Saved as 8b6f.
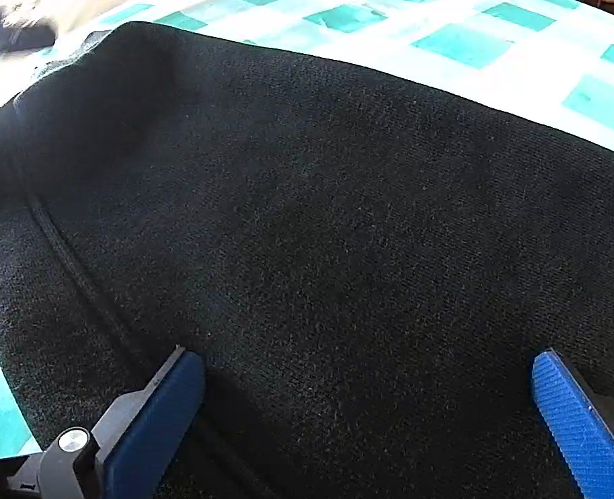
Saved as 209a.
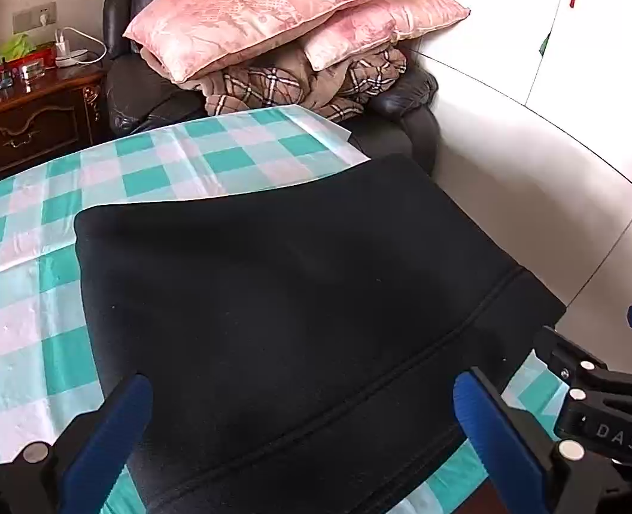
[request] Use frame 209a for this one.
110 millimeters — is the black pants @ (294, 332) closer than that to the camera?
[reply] No.
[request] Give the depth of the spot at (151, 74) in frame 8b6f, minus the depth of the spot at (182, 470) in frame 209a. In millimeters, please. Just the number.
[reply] 60
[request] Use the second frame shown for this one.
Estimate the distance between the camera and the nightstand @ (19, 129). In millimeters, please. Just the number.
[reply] 759
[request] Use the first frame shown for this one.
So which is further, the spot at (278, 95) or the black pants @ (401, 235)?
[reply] spot at (278, 95)
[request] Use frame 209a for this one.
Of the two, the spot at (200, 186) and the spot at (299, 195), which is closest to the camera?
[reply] spot at (299, 195)
